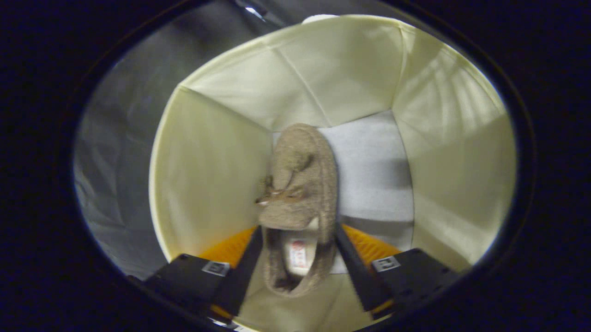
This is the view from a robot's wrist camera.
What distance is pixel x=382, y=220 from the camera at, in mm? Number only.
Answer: 143
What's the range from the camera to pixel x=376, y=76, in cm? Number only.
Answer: 8.6
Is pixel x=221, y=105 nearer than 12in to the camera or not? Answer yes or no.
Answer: yes
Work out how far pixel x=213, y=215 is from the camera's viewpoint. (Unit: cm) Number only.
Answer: 11.3
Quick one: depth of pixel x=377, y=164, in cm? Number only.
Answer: 14.6
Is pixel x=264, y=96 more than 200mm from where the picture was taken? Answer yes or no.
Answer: no
